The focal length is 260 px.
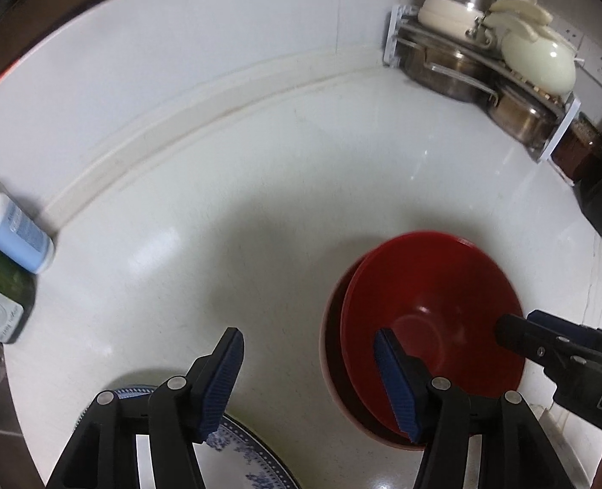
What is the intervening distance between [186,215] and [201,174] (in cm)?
6.0

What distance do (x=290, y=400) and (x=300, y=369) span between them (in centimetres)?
2.5

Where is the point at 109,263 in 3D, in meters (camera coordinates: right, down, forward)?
(-0.208, 0.016, 0.230)

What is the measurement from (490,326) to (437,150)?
26.0cm

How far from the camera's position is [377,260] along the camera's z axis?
0.463ft

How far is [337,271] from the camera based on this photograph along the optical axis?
0.220 meters

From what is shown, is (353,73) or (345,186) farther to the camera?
(353,73)

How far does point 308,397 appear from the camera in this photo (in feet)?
0.548

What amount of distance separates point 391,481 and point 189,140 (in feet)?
1.447

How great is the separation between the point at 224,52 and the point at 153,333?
360mm

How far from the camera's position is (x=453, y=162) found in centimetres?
29.7

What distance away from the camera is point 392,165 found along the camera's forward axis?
11.34 inches

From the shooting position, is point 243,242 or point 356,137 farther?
point 356,137

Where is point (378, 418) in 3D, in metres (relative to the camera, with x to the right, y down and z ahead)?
(0.034, 0.076, 0.093)

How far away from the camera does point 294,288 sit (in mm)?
212

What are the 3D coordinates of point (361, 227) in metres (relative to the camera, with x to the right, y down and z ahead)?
(0.056, -0.016, 0.242)

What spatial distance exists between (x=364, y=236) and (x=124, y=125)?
0.334m

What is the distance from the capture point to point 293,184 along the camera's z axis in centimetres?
27.2

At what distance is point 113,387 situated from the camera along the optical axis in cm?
16.4

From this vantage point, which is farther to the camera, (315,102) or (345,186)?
(315,102)

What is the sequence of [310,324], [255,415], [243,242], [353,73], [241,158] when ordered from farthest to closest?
1. [353,73]
2. [241,158]
3. [243,242]
4. [310,324]
5. [255,415]

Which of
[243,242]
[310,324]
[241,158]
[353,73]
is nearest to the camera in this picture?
[310,324]

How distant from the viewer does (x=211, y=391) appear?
2.82 inches
